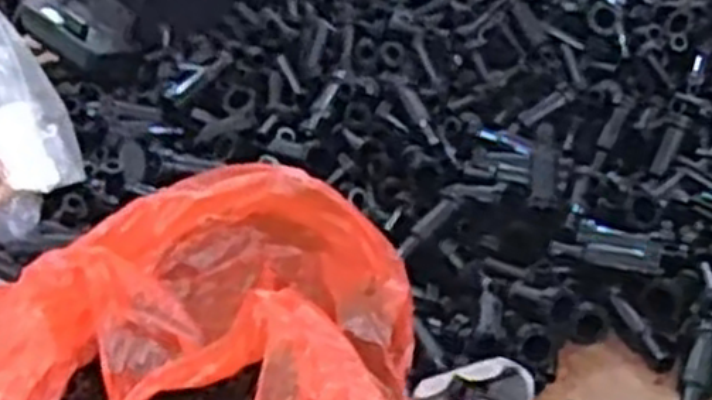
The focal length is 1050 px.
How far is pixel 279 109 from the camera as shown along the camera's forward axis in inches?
29.35

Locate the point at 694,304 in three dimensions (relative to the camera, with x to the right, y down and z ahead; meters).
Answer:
(0.191, 0.058, 0.575)

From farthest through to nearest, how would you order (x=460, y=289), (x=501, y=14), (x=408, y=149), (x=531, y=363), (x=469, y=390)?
(x=501, y=14), (x=408, y=149), (x=460, y=289), (x=531, y=363), (x=469, y=390)

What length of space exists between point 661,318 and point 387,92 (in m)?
0.268

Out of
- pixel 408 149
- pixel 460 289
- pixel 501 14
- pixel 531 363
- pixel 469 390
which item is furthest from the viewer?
pixel 501 14

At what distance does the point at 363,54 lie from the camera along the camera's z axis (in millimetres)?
783

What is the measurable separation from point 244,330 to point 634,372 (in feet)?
0.710

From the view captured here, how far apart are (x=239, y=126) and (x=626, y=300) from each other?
298 millimetres

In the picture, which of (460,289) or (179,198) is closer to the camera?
(179,198)

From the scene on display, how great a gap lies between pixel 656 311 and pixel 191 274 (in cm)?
25.7

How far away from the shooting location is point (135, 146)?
2.374 ft

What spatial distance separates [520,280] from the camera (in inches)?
24.37

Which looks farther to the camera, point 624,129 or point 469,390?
point 624,129

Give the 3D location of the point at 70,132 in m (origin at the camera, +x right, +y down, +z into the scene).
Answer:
(-0.185, -0.043, 0.730)

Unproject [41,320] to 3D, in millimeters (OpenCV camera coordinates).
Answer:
(-142, 56, 501)

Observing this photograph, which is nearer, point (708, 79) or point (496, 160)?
point (496, 160)

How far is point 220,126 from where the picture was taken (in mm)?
753

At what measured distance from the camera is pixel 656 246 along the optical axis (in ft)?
1.948

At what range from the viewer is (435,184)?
0.670 meters

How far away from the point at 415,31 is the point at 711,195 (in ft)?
0.807

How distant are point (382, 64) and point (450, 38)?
61mm

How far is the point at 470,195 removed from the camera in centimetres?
65.3

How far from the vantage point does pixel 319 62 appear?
2.672ft
